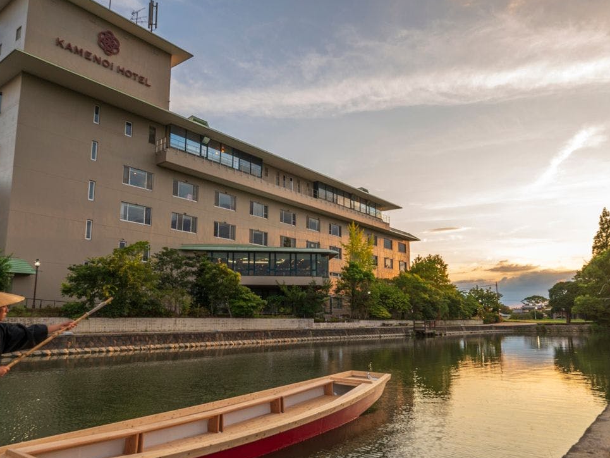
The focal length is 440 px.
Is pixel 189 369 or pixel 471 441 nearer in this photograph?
pixel 471 441

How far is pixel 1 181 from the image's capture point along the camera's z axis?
27.7 meters

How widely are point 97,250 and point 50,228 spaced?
10.8 feet

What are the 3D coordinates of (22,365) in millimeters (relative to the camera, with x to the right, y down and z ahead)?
(-11245, 5455, 17053)

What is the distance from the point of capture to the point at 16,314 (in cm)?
2177

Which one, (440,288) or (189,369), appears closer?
(189,369)

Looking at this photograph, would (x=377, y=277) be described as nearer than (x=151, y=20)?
No

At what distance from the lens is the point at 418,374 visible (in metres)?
18.1

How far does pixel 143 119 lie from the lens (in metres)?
34.0

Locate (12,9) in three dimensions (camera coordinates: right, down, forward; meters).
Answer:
(-19.57, -14.64, 29.79)

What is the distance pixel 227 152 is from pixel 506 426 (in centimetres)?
3375

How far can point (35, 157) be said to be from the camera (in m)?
27.8

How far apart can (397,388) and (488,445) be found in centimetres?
630

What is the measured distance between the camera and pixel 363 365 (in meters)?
20.5

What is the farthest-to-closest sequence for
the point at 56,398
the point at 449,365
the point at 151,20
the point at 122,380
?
the point at 151,20 → the point at 449,365 → the point at 122,380 → the point at 56,398

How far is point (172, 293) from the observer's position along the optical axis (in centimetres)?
2744

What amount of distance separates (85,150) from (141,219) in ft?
20.0

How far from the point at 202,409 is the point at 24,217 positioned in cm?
2483

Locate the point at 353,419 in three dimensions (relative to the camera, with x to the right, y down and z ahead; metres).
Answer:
(1.11, 4.35, 9.84)

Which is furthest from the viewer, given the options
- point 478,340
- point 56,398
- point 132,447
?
point 478,340

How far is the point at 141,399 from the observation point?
38.5 ft

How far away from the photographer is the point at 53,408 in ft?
34.5

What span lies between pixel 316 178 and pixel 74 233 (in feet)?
86.7
